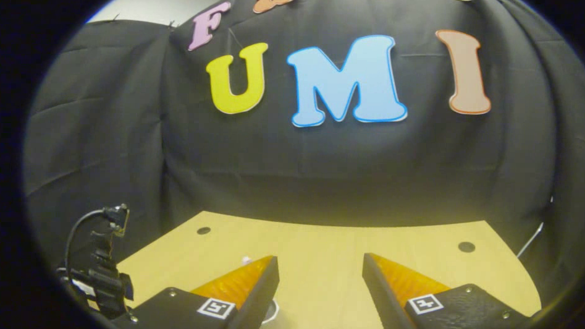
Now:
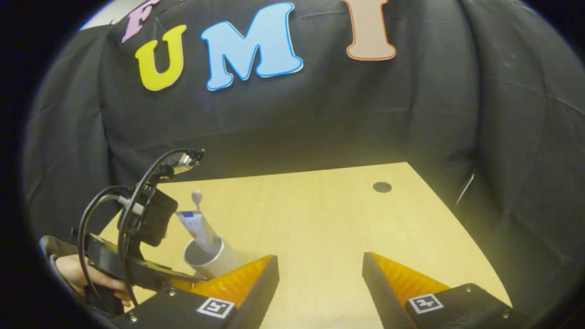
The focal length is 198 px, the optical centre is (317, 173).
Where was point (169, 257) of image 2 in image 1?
hidden
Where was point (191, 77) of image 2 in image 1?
[272, 106]
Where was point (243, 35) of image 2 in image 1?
[339, 68]
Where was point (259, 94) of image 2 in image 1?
[354, 140]
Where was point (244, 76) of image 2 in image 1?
[339, 117]
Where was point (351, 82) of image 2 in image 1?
[450, 136]
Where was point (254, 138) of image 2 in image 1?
[341, 186]
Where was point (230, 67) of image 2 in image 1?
[322, 103]
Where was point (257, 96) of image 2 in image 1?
[351, 142]
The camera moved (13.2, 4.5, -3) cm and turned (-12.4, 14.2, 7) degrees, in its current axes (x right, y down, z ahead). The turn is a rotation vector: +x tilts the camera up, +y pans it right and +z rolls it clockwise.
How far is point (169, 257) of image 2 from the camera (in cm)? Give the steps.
Match in image 1: hidden, so can't triangulate
Depth ~ 34.1 cm
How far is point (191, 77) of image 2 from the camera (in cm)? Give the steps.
Match in image 1: (272, 106)
Lens distortion: too large to triangulate
Depth ~ 53.0 cm
